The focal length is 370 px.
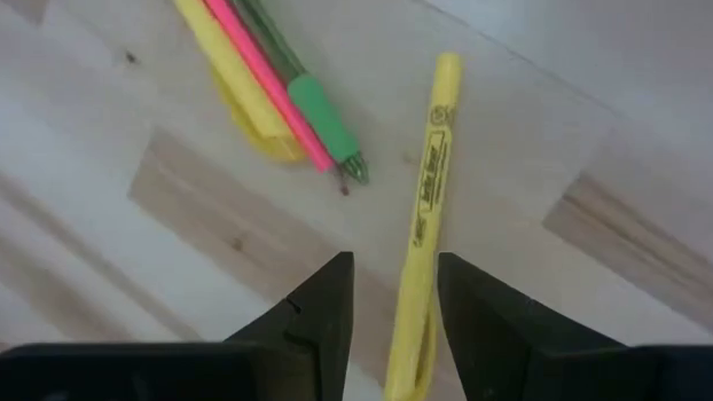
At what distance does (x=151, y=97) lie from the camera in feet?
0.529

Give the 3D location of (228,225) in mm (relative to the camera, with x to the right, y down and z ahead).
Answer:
(-55, 11, 161)

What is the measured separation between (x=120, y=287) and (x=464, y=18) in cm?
19.1

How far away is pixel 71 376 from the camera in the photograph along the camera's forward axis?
0.118ft

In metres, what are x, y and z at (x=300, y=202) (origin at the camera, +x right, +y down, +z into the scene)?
(-0.022, 0.001, 0.152)

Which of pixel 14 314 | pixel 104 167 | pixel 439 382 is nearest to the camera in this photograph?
pixel 439 382

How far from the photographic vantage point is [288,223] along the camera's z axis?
0.506 feet

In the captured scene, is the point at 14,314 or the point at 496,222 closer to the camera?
the point at 496,222

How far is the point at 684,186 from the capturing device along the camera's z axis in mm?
119

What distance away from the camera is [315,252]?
0.502ft

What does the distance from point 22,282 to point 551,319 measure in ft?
0.813

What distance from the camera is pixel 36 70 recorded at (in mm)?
174

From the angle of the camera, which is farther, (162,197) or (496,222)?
(162,197)

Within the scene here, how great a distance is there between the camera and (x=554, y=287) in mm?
133

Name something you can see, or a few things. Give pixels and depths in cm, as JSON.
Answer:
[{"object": "yellow highlighter", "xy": [435, 166], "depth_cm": 13.1}]

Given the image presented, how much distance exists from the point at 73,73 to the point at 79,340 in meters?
0.133

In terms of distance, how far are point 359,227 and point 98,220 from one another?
128 mm

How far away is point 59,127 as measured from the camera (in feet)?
0.576
